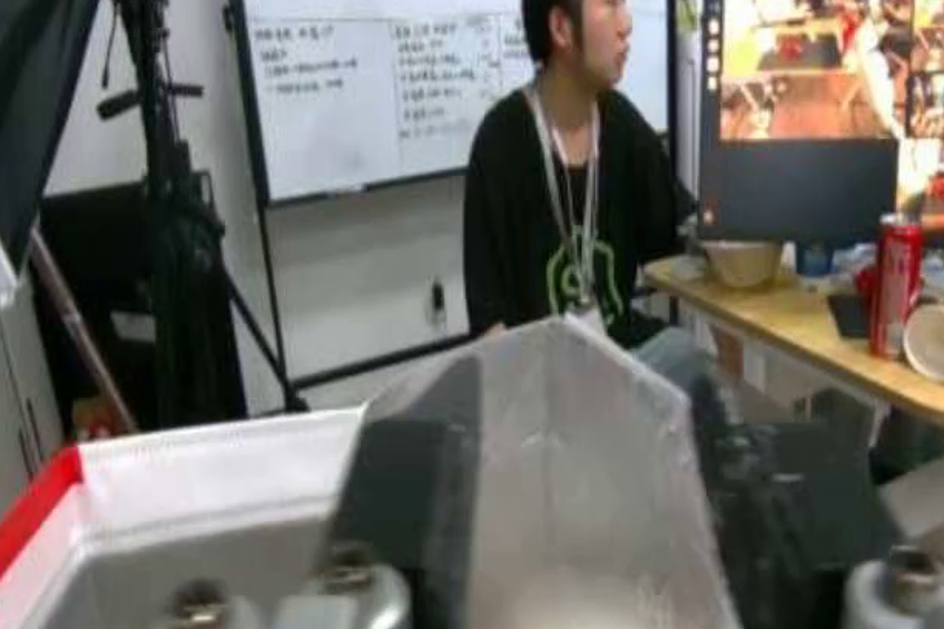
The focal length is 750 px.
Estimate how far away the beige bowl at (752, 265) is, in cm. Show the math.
Physical size: about 12.7 cm
Opposite edges: (709, 264), (777, 266)
Size in the image = sqrt((777 - 709)^2 + (266 - 264)^2) = 68 px
Distance = focal length * physical size / size in the image = 750 * 12.7 / 68 = 140.1 cm
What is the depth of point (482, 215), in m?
1.583
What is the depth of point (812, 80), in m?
1.121
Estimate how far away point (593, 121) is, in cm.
163.2
